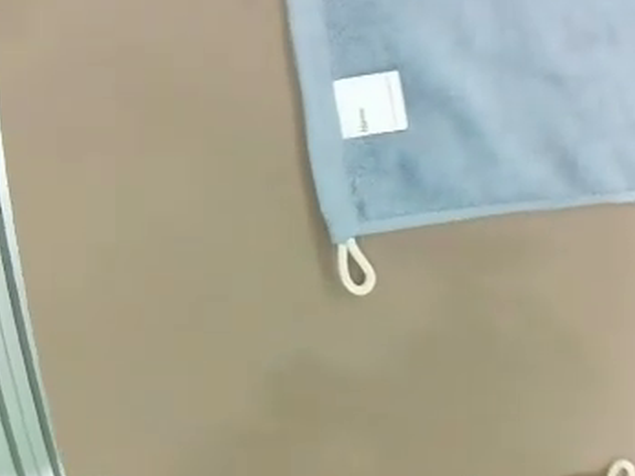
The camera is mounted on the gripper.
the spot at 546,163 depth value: 14.6in
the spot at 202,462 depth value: 13.9in
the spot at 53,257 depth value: 12.7in
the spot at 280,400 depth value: 14.1in
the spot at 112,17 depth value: 12.4in
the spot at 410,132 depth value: 13.9in
